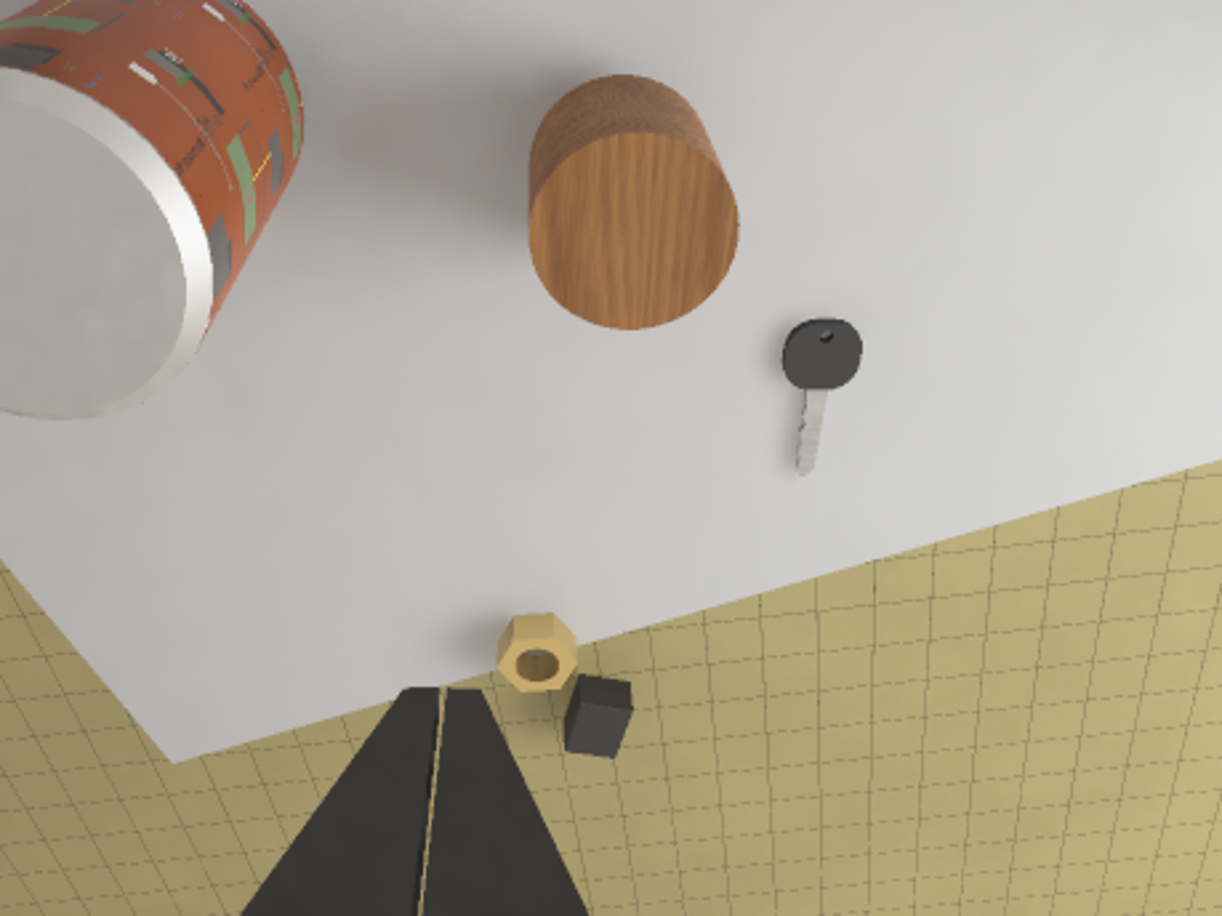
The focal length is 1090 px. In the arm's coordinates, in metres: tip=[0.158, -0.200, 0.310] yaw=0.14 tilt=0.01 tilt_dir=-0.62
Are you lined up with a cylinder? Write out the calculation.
Cylinder: at (629, 206)
Spot straight below the gripper: (496, 119)
Offset right in the image ≈ 0.033 m
Offset up in the image ≈ -0.005 m
Image right, in the arm's axes = (cos(yaw), sin(yaw)) = (cos(0.14), sin(0.14)) = (0.990, 0.140)
Image up, in the arm's axes = (-sin(yaw), cos(yaw)) = (-0.140, 0.990)
Move = offset right · image right + offset up · image up = 0.033 · (0.990, 0.140) + (-0.005) · (-0.140, 0.990) = (0.033, 0.000) m
Goal = tip + move = (0.158, -0.200) + (0.033, 0.000) = (0.191, -0.200) m
Length of the move = √(0.033² + 0.000²) = 0.033 m
Lined up (within 0.02 m)? 0.033 ≥ 0.02, so no
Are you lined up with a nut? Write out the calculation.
Nut: at (536, 667)
Spot straight below the gripper: (496, 119)
Offset right in the image ≈ 0.012 m
Offset up in the image ≈ -0.203 m
Image right, in the arm's axes = (cos(yaw), sin(yaw)) = (cos(0.14), sin(0.14)) = (0.990, 0.140)
Image up, in the arm's axes = (-sin(yaw), cos(yaw)) = (-0.140, 0.990)
Move = offset right · image right + offset up · image up = 0.012 · (0.990, 0.140) + (-0.203) · (-0.140, 0.990) = (0.040, -0.199) m
Goal = tip + move = (0.158, -0.200) + (0.040, -0.199) = (0.198, -0.399) m
Length of the move = √(0.040² + (-0.199)²) = 0.203 m
Lined up (within 0.02 m)? 0.203 ≥ 0.02, so no
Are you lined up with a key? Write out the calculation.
Key: at (818, 374)
Spot straight below the gripper: (496, 119)
Offset right in the image ≈ 0.100 m
Offset up in the image ≈ -0.079 m
Image right, in the arm's axes = (cos(yaw), sin(yaw)) = (cos(0.14), sin(0.14)) = (0.990, 0.140)
Image up, in the arm's axes = (-sin(yaw), cos(yaw)) = (-0.140, 0.990)
Move = offset right · image right + offset up · image up = 0.100 · (0.990, 0.140) + (-0.079) · (-0.140, 0.990) = (0.110, -0.064) m
Goal = tip + move = (0.158, -0.200) + (0.110, -0.064) = (0.268, -0.264) m
Length of the move = √(0.110² + (-0.064)²) = 0.127 m
Lined up (within 0.02 m)? 0.127 ≥ 0.02, so no
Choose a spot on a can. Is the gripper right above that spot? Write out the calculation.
Can: at (65, 193)
Spot straight below the gripper: (496, 119)
Offset right in the image ≈ -0.076 m
Offset up in the image ≈ 0.020 m (measured in the arm's xy plane; from this camera angle, the point appears below the landing spot)
Image right, in the arm's axes = (cos(yaw), sin(yaw)) = (cos(0.14), sin(0.14)) = (0.990, 0.140)
Image up, in the arm's axes = (-sin(yaw), cos(yaw)) = (-0.140, 0.990)
Move = offset right · image right + offset up · image up = -0.076 · (0.990, 0.140) + 0.020 · (-0.140, 0.990) = (-0.078, 0.009) m
Goal = tip + move = (0.158, -0.200) + (-0.078, 0.009) = (0.080, -0.191) m
Length of the move = √((-0.078)² + 0.009²) = 0.079 m
Lined up (within 0.02 m)? 0.079 ≥ 0.02, so no
